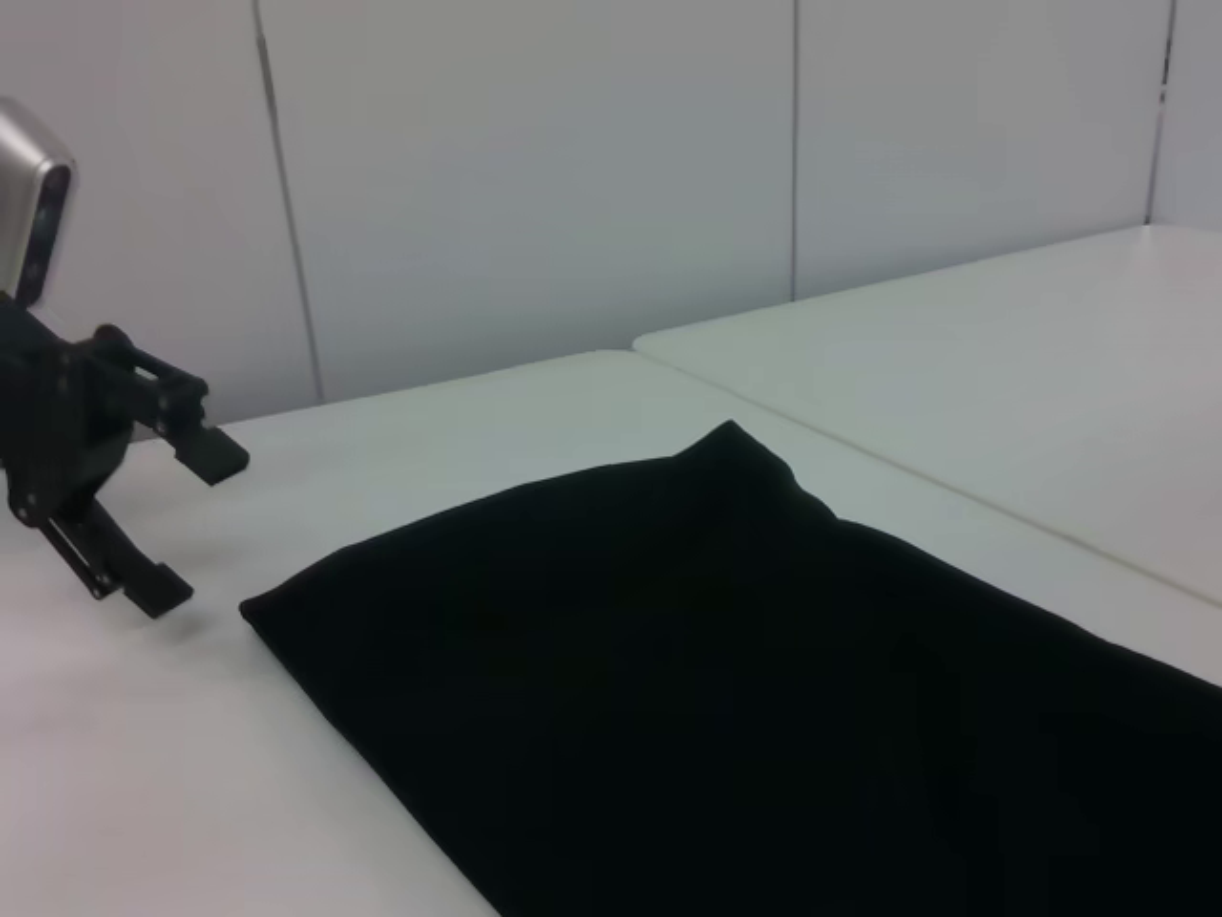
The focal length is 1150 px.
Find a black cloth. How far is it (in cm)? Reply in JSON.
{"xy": [659, 688], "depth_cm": 41.0}
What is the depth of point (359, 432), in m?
0.717
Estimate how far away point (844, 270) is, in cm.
99.0
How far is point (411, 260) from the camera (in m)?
0.827
